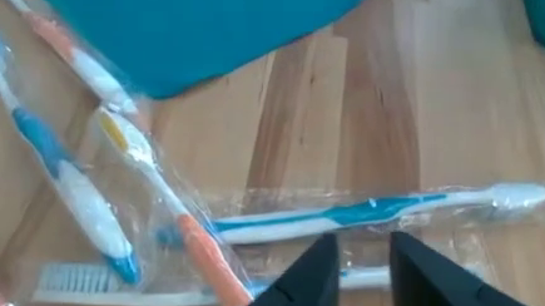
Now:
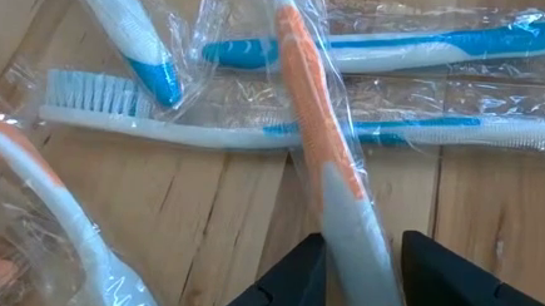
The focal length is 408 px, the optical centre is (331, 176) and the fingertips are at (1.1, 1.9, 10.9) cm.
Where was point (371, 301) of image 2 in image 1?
out of view
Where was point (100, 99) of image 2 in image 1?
[82, 283]
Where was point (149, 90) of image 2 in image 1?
[120, 276]
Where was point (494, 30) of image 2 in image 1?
[355, 208]
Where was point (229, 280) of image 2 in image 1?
out of view
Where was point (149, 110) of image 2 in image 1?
[118, 287]
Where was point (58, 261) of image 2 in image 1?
out of view
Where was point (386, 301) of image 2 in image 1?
out of view
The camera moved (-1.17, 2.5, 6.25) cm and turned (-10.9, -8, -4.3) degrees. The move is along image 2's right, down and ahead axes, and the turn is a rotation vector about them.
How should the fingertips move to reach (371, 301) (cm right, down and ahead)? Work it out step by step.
Same point in image 1: out of view, so can't triangulate
Depth ≈ 9.9 cm
Right of the camera = (x − centre x) × depth / focal length = (371 − 331) × 9.9 / 408 = 1.0 cm
Down from the camera = (y − centre y) × depth / focal length = (301 − 176) × 9.9 / 408 = 3.0 cm
Offset = (right, down, depth) − fingertips = (1.0, 3.0, 9.9) − (1.1, 1.9, 10.9) = (-0.1, 1.1, -1.0) cm
Between the fingers? yes
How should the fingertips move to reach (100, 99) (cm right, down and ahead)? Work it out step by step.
Same point in image 1: (82, 283)
Lens distortion: small
Corrected for the turn = (82, 283) rotated by (10.9, 8, 4.3) degrees = (156, 184)
Disparity in y = 184 − 99 = 85 px
Pixels from centre = 184 − 176 = 8 px
Depth = (focal length × move down − pixels from centre × move ahead) / disparity = (408 × 2.5 − 8 × 6.25) / 85 = (1020 − 50) / 85 = 970 / 85 = 11.4 cm
Right of the camera = (x − centre x) × depth / focal length = (100 − 331) × 11.4 / 408 = -6.5 cm
Down from the camera = (y − centre y) × depth / focal length = (99 − 176) × 11.4 / 408 = -2.2 cm
Offset = (right, down, depth) − fingertips = (-6.5, -2.2, 11.4) − (1.1, 1.9, 10.9) = (-7.6, -4.1, 0.5) cm
Between the fingers? no
